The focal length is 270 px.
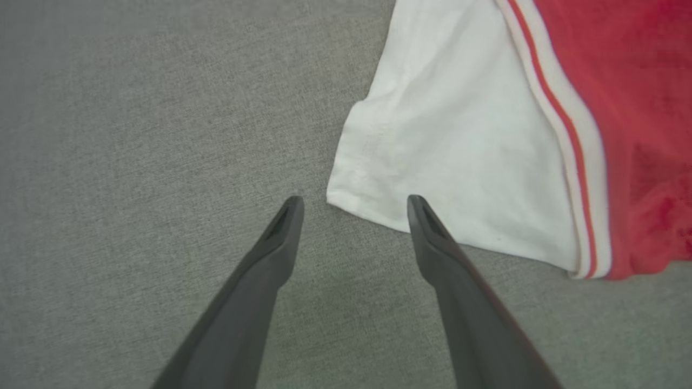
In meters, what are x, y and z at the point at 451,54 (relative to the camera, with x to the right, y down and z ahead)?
(0.054, -0.066, 0.131)

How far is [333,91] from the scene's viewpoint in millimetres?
139

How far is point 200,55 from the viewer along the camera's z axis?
14.9 centimetres

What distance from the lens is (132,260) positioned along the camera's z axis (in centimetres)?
13.5

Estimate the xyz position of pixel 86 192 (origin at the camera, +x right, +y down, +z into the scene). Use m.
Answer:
(-0.146, 0.004, 0.143)

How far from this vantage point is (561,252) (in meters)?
0.121

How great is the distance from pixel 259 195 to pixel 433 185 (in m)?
0.087

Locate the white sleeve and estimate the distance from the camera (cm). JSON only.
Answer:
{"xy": [448, 156], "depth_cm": 12.9}

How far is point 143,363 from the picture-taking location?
0.426 ft

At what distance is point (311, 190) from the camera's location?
5.24 inches

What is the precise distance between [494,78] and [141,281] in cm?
20.9

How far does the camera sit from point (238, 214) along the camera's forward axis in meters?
0.134

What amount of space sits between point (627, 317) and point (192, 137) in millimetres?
241

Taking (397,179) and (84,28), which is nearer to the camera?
(397,179)

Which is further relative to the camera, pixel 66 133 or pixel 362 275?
pixel 66 133

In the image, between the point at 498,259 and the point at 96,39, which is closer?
the point at 498,259

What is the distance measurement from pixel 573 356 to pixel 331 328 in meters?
0.119

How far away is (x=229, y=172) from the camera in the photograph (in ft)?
0.451
